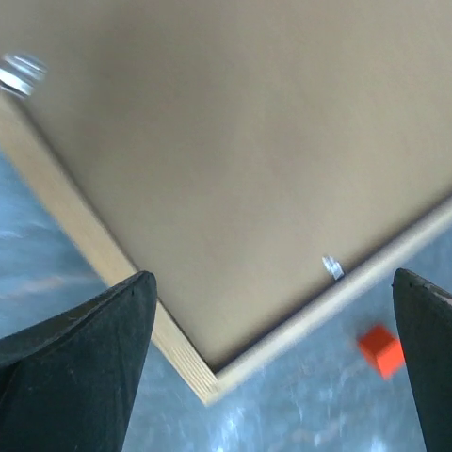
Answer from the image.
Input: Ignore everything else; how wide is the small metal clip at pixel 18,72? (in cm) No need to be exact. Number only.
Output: 2
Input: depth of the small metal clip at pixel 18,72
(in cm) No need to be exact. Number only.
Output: 17
